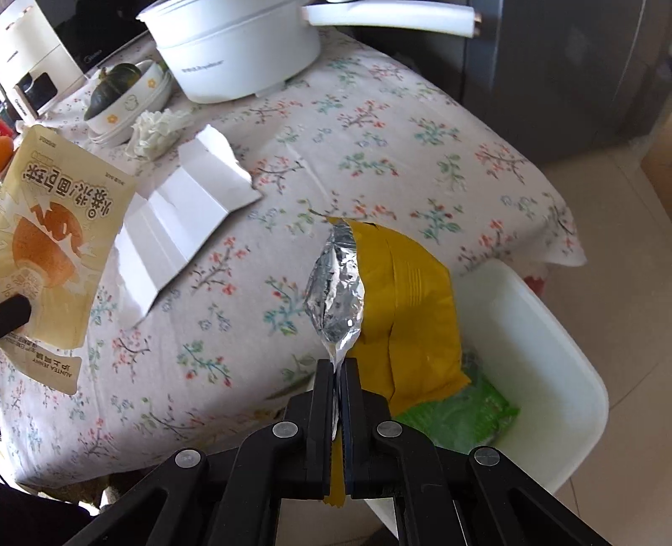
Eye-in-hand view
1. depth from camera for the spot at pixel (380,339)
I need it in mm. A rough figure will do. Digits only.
118
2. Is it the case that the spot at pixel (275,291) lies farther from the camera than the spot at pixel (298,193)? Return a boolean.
false
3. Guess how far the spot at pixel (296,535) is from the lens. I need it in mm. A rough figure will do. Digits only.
394
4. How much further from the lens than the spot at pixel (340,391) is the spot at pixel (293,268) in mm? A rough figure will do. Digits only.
127
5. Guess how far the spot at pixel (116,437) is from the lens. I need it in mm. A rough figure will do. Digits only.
191
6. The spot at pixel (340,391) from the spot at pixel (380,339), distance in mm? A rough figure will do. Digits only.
29
